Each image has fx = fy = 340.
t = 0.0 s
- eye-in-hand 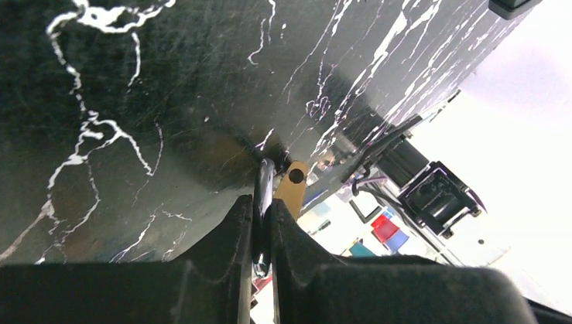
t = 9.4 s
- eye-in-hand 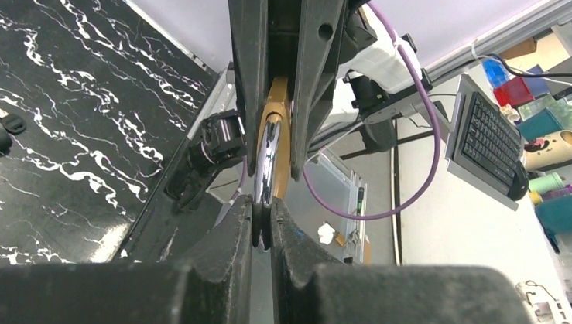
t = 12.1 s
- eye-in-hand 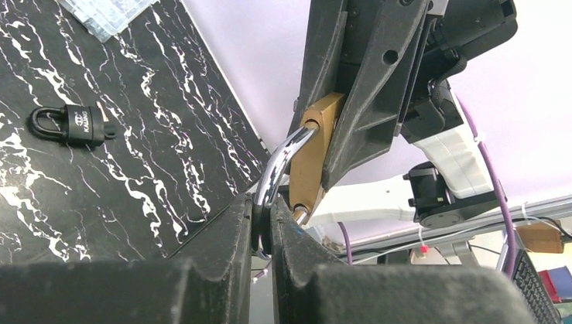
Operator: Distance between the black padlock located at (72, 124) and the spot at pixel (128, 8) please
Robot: about 26.2 cm
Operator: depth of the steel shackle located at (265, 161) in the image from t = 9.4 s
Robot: about 15.3 cm
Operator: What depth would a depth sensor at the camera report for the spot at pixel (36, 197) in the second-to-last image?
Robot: about 43.0 cm
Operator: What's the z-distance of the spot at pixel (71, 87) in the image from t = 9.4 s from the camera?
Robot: about 52.3 cm
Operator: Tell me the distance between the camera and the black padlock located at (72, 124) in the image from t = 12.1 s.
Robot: about 43.3 cm
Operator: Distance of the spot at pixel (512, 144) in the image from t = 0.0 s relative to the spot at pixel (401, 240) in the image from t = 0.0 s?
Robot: about 293.3 cm
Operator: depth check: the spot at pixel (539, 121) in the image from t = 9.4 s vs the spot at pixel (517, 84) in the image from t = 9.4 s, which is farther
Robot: the spot at pixel (517, 84) in the image from t = 9.4 s
